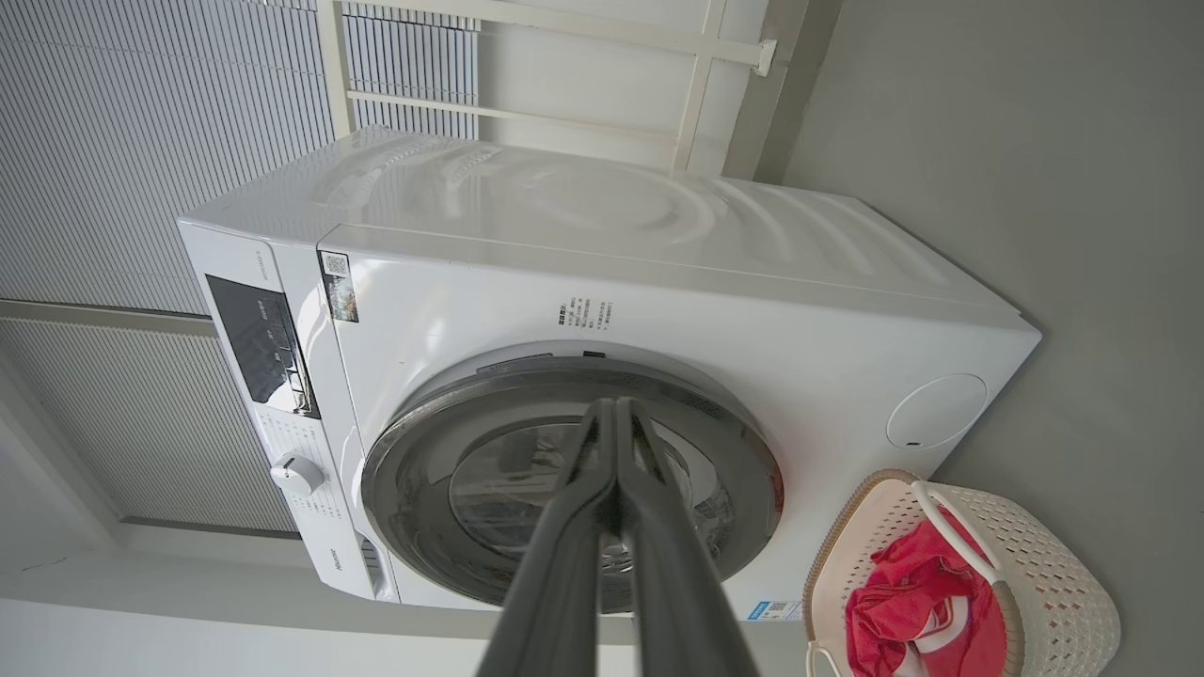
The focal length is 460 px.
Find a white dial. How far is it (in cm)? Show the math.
Pixel: (298, 478)
Endpoints: (280, 458), (313, 491)
Size in the image = √((313 − 280)² + (491 − 458)²) = 47 px
Physical size ≈ 5.4 cm
Depth = focal length × physical size ÷ size in the image = 460 × 5.4 ÷ 47 = 52.9 cm
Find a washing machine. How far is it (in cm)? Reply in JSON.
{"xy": [462, 285], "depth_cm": 42.1}
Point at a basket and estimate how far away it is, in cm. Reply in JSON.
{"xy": [1055, 603], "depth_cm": 34.6}
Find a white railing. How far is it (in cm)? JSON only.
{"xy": [704, 45], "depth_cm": 110.7}
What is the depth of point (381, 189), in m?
0.530
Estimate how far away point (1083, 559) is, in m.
0.417
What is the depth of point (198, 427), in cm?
175.3
